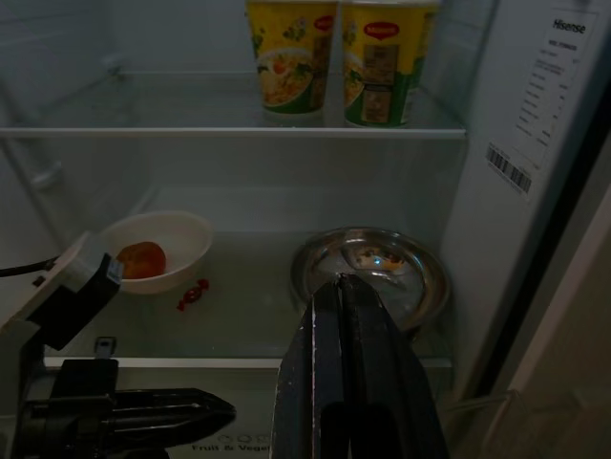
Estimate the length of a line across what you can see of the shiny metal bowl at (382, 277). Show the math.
Real size: about 16.4 cm
Opposite edges: (293, 258), (449, 292)
Size in the image = sqrt((449 - 293)^2 + (292 - 258)^2) = 160 px
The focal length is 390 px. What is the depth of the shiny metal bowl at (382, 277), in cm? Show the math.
Depth = focal length * real size / size in the image = 390 * 16.4 / 160 = 40.0 cm
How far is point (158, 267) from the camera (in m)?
0.46
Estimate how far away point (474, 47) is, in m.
0.34
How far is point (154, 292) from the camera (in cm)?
46.2
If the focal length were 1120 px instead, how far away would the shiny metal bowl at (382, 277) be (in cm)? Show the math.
Depth = focal length * real size / size in the image = 1120 * 16.4 / 160 = 114.8 cm
